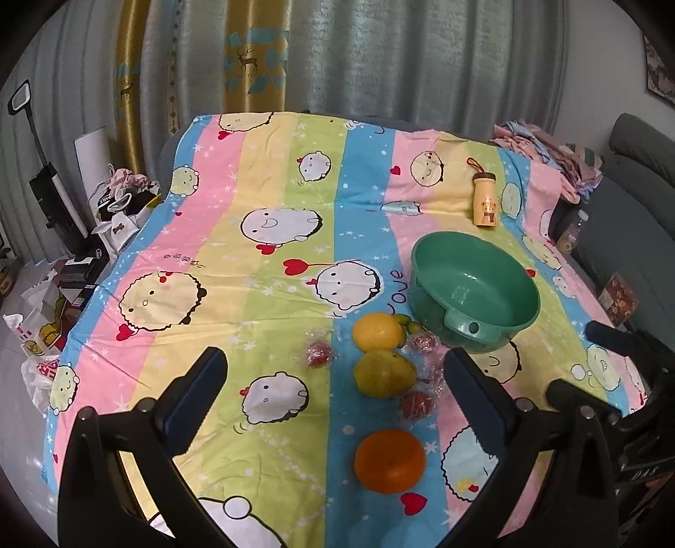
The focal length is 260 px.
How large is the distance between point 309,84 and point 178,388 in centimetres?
101.1

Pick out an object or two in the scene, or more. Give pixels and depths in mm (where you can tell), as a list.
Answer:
- small yellow bear bottle (484, 201): 550 mm
- lemon (377, 331): 286 mm
- grey sofa (633, 197)
- striped cartoon cloth (262, 278): 391 mm
- empty green bowl (474, 289): 402 mm
- yellow-green pear (385, 373): 239 mm

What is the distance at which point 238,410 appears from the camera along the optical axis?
232mm

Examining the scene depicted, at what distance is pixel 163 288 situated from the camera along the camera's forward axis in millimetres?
349

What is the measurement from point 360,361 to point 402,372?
46mm

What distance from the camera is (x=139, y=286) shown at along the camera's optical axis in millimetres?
338

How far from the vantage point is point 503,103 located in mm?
857

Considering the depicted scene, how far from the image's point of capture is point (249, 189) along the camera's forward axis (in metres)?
0.575

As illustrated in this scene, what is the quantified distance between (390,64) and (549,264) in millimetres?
887

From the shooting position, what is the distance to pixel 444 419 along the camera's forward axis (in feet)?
0.782

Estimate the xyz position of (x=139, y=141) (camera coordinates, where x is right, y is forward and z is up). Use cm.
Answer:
(-81.3, 71.3, 54.9)

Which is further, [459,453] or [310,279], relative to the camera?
[310,279]

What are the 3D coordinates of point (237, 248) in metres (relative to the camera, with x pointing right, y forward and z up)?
(-0.183, 0.443, 0.050)

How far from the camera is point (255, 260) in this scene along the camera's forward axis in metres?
0.422

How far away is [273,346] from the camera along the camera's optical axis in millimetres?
303

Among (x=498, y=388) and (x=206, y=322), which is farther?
(x=206, y=322)

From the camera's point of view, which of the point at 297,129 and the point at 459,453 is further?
the point at 297,129

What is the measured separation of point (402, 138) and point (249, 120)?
39.3 centimetres
